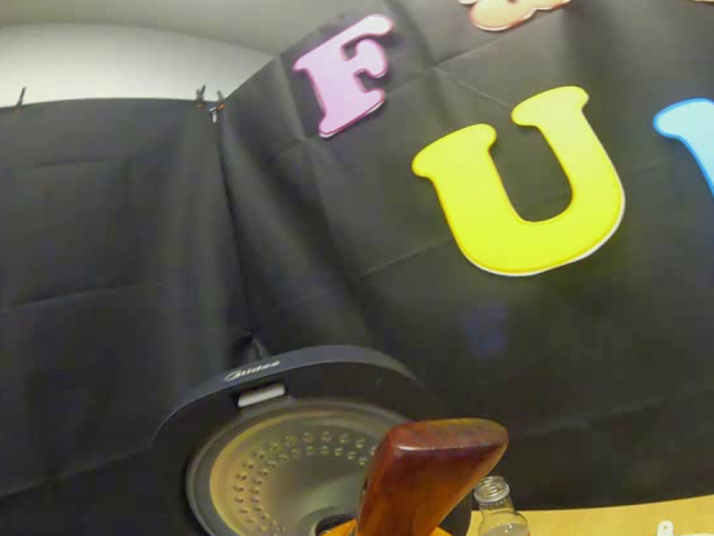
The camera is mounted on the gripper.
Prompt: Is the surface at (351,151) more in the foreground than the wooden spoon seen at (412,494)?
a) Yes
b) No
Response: b)

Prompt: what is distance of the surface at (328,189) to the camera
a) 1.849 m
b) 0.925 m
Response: b)

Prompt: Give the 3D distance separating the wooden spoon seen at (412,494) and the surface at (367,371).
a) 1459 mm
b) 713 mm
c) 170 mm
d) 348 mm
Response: c)

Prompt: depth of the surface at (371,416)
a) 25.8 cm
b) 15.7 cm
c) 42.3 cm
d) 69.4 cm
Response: a)

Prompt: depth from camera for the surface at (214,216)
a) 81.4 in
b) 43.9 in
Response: b)

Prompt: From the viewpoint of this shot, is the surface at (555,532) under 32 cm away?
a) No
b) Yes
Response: a)

